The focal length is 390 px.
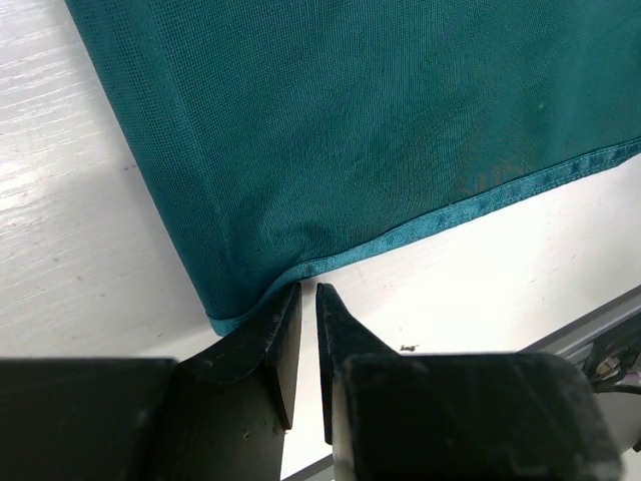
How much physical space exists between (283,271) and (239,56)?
0.226ft

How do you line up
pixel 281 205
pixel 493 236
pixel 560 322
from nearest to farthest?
pixel 281 205
pixel 493 236
pixel 560 322

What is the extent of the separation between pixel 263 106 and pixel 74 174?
0.165 feet

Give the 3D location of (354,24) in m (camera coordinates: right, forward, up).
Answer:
(0.008, 0.102, 0.058)

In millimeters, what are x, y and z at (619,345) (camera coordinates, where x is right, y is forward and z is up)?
(259, 339, -87)

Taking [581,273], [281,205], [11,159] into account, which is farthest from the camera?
[581,273]

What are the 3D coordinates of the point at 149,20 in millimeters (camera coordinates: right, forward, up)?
(-37, 82, 47)

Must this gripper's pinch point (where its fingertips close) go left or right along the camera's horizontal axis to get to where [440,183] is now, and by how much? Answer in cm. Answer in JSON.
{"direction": "right", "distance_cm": 4.9}

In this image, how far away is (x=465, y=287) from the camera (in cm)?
19.5

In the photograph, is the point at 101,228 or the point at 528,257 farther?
the point at 528,257

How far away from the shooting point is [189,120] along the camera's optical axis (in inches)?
3.80

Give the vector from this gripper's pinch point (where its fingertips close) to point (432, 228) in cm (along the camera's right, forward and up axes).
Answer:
(4.9, 0.6, 2.3)

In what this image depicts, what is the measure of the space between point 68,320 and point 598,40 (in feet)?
0.666

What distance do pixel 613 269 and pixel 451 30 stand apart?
0.732 ft

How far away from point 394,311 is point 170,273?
102 mm

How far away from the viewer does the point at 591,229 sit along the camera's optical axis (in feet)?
0.706

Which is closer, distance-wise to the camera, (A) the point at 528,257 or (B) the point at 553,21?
(B) the point at 553,21

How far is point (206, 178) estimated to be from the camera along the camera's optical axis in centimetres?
10.7

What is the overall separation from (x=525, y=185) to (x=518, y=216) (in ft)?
0.067

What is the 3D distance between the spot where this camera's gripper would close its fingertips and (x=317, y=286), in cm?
0.6

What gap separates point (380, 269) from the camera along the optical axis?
16.1 cm

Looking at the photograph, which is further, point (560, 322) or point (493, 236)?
point (560, 322)

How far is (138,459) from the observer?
0.043 metres

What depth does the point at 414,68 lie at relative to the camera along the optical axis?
118mm

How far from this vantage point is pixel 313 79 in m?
0.106

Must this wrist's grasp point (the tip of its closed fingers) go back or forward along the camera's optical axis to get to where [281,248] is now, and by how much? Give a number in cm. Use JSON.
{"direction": "back", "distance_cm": 1.9}

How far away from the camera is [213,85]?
9.5cm
